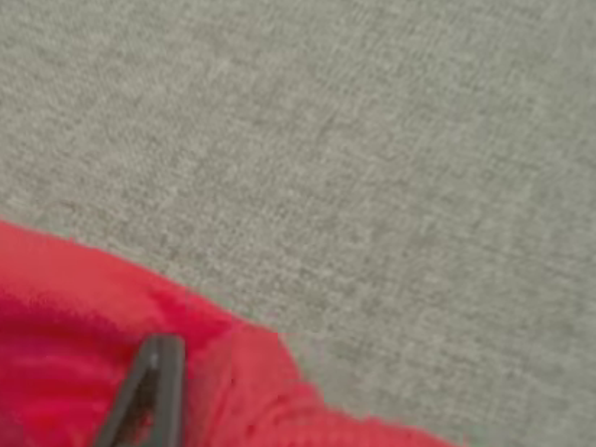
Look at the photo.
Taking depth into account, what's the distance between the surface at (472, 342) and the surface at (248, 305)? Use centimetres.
3.1
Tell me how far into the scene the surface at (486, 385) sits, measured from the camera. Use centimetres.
9.7
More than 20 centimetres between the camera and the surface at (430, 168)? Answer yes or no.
No
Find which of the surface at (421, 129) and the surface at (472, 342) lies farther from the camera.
surface at (421, 129)
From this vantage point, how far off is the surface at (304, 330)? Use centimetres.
9.8
